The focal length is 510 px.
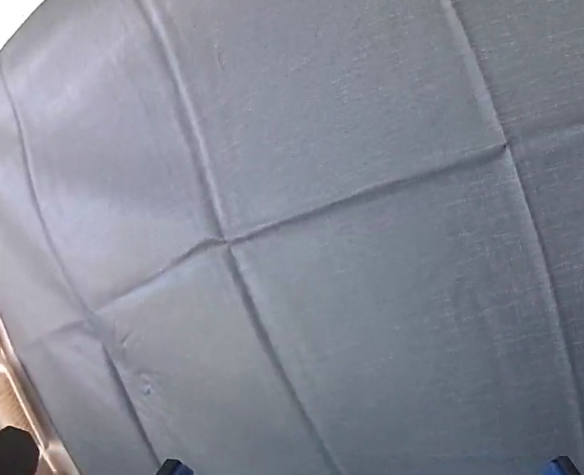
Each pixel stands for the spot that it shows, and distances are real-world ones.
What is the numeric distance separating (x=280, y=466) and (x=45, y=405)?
34.1 cm

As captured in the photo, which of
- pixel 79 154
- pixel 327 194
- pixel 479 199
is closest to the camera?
pixel 479 199

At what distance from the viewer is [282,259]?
0.358 meters

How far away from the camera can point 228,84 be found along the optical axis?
0.354 meters

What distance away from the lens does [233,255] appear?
0.376 m

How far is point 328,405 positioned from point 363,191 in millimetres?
164

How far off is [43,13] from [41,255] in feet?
0.815

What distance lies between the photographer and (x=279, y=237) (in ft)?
1.169

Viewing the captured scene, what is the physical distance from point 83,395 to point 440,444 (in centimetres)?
38.6

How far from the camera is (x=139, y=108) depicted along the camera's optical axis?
1.290ft

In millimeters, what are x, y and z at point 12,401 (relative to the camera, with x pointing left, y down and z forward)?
(366, 189, 554)

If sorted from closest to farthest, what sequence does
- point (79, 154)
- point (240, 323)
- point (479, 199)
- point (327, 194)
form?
point (479, 199) < point (327, 194) < point (240, 323) < point (79, 154)

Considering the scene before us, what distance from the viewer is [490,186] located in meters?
0.287

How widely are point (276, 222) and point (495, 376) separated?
0.601ft

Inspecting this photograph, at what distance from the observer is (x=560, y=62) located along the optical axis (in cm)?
25.6

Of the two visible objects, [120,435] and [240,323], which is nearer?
[240,323]

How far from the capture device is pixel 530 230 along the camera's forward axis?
0.921ft

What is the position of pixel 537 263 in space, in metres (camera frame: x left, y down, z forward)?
(-0.148, 0.012, 0.282)

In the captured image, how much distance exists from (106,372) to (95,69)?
0.959 feet

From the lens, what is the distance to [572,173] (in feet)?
0.865

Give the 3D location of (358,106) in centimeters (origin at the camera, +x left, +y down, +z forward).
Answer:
(-4.0, -8.5, 31.6)

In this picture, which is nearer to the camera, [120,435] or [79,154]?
[79,154]

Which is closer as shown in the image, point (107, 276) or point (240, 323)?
point (240, 323)
